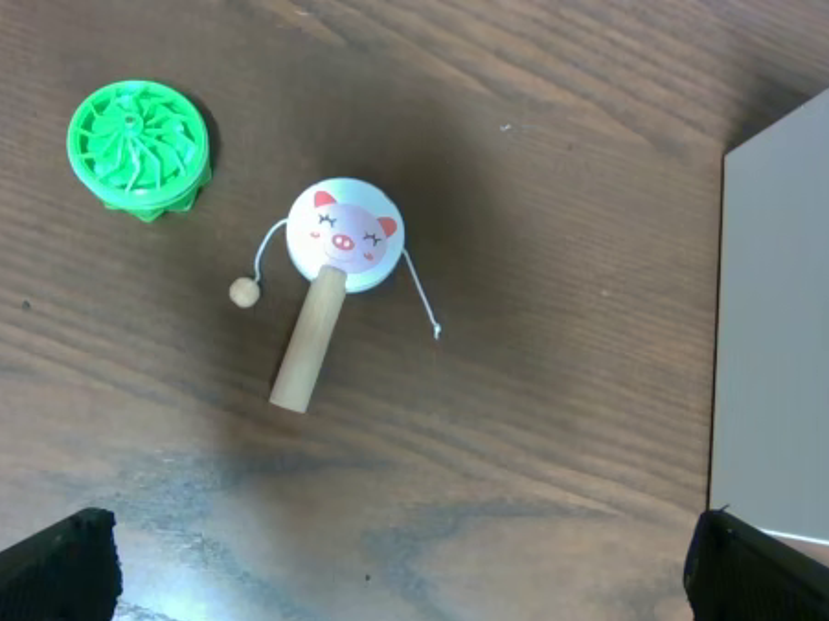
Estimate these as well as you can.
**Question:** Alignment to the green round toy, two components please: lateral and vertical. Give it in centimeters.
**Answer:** 9.7 left, then 3.9 up

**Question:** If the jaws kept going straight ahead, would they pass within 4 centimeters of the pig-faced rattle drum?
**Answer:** yes

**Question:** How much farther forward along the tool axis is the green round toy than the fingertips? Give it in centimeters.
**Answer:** 16.4

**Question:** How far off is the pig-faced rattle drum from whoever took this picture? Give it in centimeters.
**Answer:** 25.1

